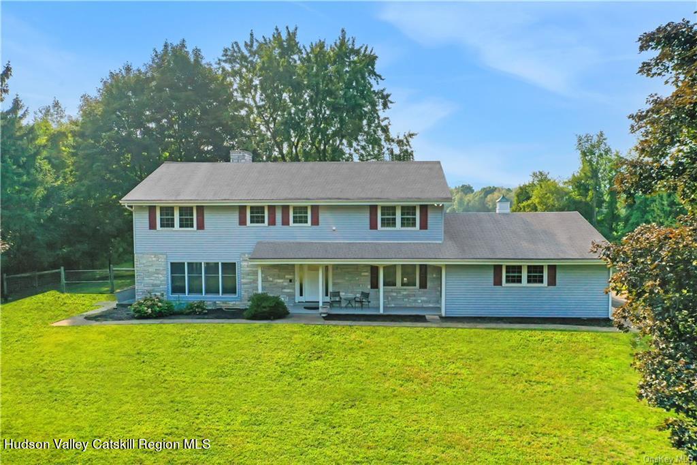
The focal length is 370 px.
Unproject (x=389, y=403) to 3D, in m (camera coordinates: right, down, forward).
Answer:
(0.97, 4.01, 8.80)

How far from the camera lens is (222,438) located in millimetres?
7465

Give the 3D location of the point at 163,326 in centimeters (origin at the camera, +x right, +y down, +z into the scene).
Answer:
(-682, 348, 1380)

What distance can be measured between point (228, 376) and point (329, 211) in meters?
8.75

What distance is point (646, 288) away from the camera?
17.2 ft

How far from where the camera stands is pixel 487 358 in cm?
1112

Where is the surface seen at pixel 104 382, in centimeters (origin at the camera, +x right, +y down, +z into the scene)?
(-635, 389, 973)

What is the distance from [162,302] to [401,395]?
1136 centimetres

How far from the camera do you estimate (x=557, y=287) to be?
51.2ft

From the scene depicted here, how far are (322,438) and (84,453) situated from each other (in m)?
4.53

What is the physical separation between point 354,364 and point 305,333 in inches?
108

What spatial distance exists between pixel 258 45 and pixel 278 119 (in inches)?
285

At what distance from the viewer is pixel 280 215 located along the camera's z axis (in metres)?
17.1

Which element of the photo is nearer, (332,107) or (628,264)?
(628,264)

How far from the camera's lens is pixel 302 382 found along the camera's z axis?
9719 mm

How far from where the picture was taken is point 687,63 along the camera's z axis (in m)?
6.00

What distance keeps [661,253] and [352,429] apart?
6282 millimetres

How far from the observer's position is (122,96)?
29.1m

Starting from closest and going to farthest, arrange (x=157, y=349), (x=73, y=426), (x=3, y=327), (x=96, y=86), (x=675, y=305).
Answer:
(x=675, y=305), (x=73, y=426), (x=157, y=349), (x=3, y=327), (x=96, y=86)

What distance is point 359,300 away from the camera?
1652cm

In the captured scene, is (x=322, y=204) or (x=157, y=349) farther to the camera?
(x=322, y=204)

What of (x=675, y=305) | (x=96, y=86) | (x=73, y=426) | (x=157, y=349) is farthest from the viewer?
(x=96, y=86)

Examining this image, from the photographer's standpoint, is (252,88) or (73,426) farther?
(252,88)
